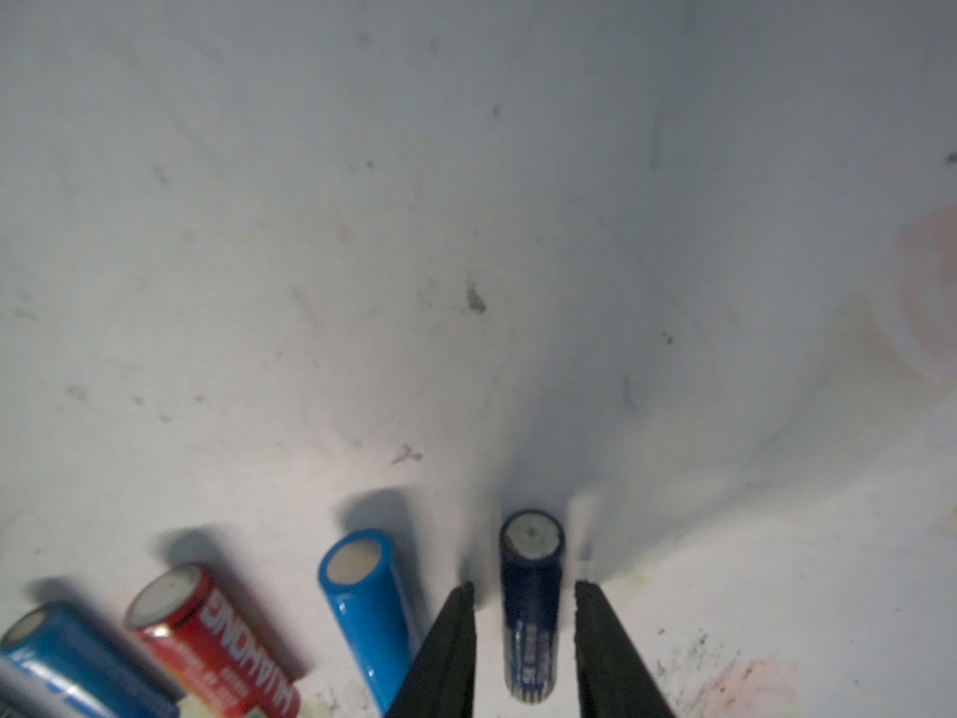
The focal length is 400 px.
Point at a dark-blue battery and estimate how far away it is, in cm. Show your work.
Pixel: (531, 542)
Edge pixels: (503, 606), (558, 606)
Apparent size = 558 - 503 = 55 px
Real size ≈ 1.1 cm
Depth = focal length * real size / apparent size = 400 * 1.1 / 55 = 8.0 cm
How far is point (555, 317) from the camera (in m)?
0.067
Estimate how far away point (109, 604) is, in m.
0.088
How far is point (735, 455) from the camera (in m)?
0.084
